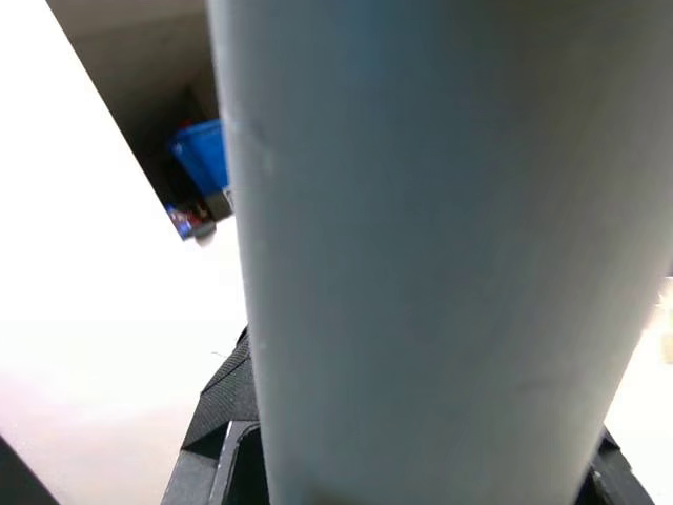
**How far is the spot at [287, 68] from where the picture was taken, in millimeters? Use a full sentence.**
The spot at [287, 68] has a depth from the camera of 39 millimeters.

**Who's closer to the camera, the leg at pixel [421, 253] or the spot at [222, 383]? Use a full sentence.**
Between the leg at pixel [421, 253] and the spot at [222, 383], the one that comes first in depth is the leg at pixel [421, 253].

**Check whether the distance from the camera to the spot at [300, 239] is below 30 millimeters. (yes/no)**
no

**what is distance of the spot at [627, 477] to the camera
Answer in millimeters. Use a full sentence.**
From the lens, the spot at [627, 477] is about 61 millimeters away.

**whats closer to the camera the spot at [492, 287] or the spot at [220, 424]
Use a full sentence.**
Of the spot at [220, 424] and the spot at [492, 287], the one nearer the lens is the spot at [492, 287].

**What's the distance to the spot at [446, 245] from the camera position, in millimeters? Use a full sentence.**
The range from the camera to the spot at [446, 245] is 40 millimeters.

**How far is the leg at pixel [421, 253] to the spot at [287, 68], in millimeters? Use a full sentence.**
A string stretched from the leg at pixel [421, 253] to the spot at [287, 68] would measure 22 millimeters.

